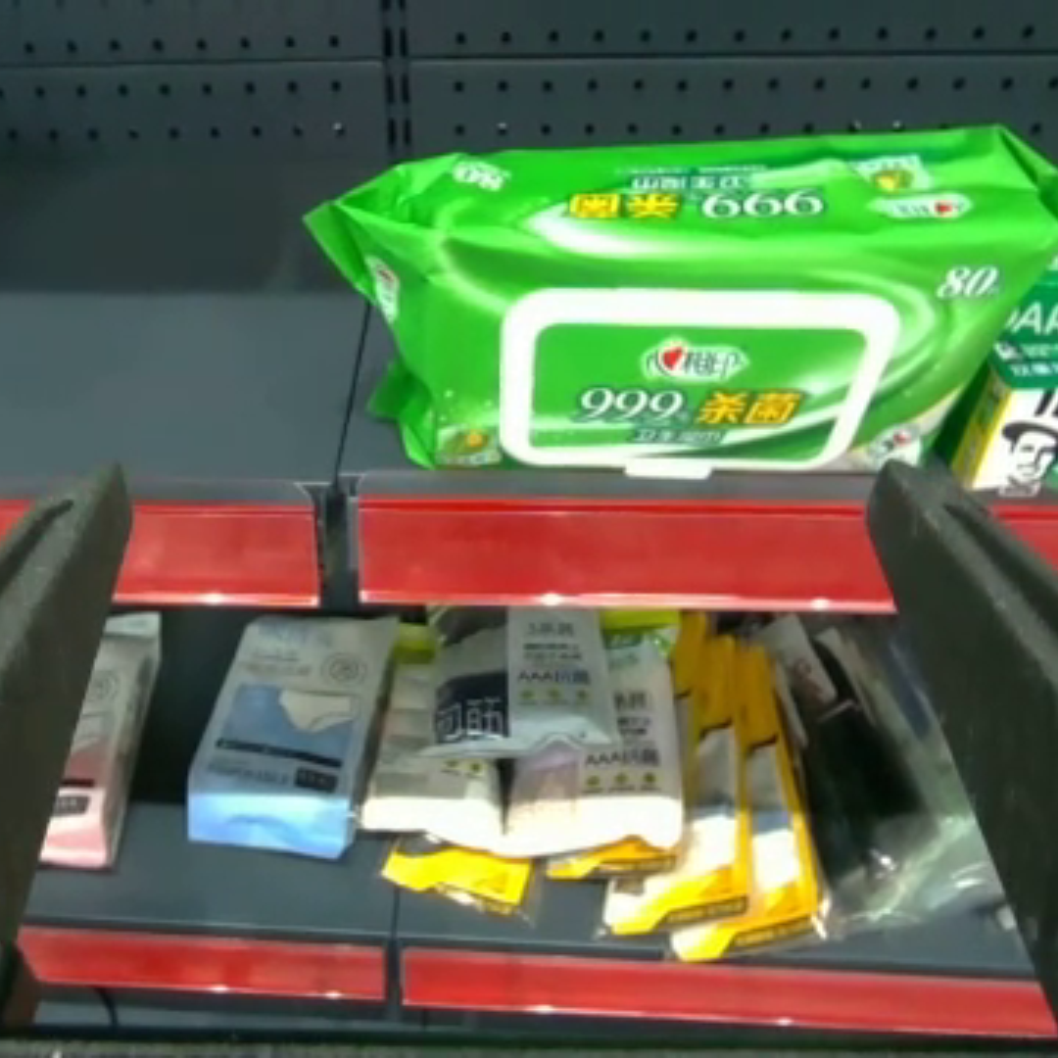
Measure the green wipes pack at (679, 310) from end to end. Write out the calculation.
Real size ≈ 18.3 cm
Edge pixels: (391, 325), (1022, 293)
Size in pixels = √((1022 - 391)² + (325 - 293)²) = 632 px
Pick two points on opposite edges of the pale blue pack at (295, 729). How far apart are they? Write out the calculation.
Real size ≈ 11.8 cm
Edge pixels: (211, 712), (366, 745)
Size in pixels = √((366 - 211)² + (745 - 712)²) = 158 px
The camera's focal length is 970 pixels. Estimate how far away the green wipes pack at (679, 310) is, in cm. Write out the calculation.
Distance = focal length · real size / size in pixels = 970 · 18.3 / 632 = 28.1 cm
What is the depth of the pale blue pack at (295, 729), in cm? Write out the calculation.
Distance = focal length · real size / size in pixels = 970 · 11.8 / 158 = 72.4 cm
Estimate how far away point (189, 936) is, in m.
0.661
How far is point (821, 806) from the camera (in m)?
0.632
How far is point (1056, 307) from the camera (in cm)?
34.6
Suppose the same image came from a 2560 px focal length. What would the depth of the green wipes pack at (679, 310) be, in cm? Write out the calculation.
Distance = focal length · real size / size in pixels = 2560 · 18.3 / 632 = 74.1 cm
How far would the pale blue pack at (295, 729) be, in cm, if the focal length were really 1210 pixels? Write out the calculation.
Distance = focal length · real size / size in pixels = 1210 · 11.8 / 158 = 90.4 cm
